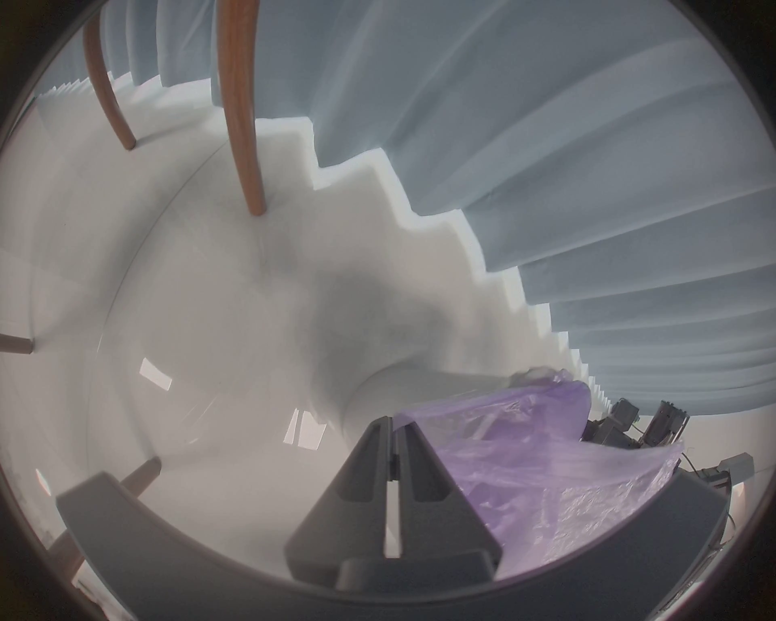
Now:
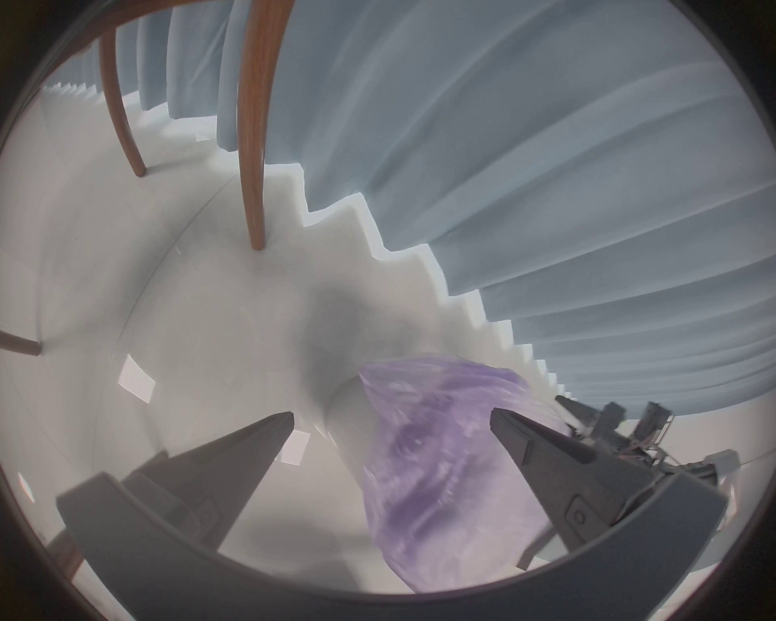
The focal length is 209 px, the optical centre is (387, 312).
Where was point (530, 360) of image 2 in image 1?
[565, 349]
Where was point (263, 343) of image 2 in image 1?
[265, 328]
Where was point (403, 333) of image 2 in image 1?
[434, 315]
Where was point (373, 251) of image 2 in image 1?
[399, 216]
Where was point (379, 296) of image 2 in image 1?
[406, 271]
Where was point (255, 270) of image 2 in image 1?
[255, 240]
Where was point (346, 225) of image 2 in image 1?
[365, 187]
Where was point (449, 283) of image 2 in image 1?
[487, 257]
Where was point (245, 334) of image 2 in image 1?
[242, 318]
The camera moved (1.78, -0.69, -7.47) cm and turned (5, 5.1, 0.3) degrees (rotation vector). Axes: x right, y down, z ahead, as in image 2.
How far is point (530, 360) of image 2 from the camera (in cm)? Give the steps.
In image 1: (565, 349)
Lens distortion: too large to triangulate
Depth ≈ 79.5 cm
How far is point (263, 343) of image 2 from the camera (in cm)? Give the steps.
In image 1: (265, 328)
Lens distortion: too large to triangulate
Depth ≈ 31.6 cm
